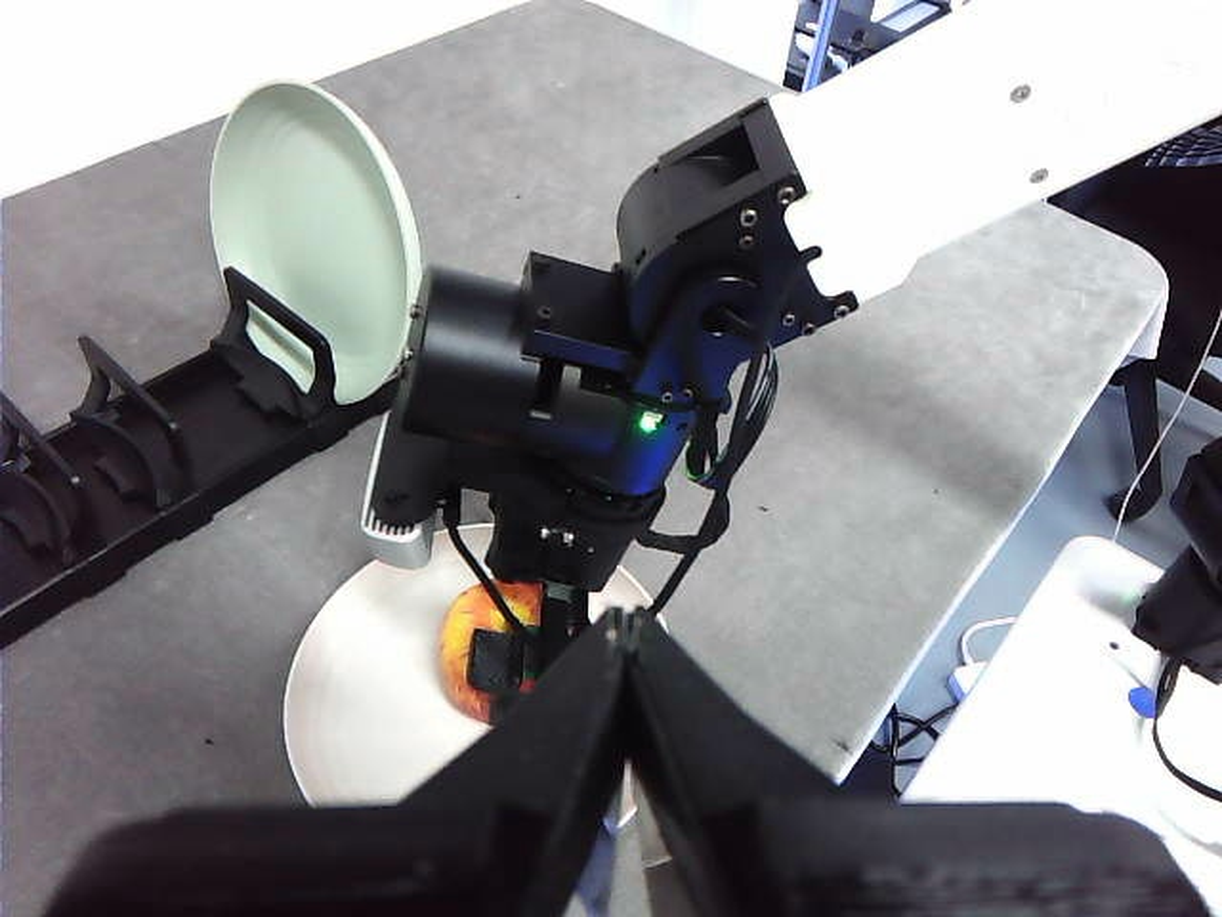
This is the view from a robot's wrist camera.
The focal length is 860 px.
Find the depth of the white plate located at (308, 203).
0.566 m.
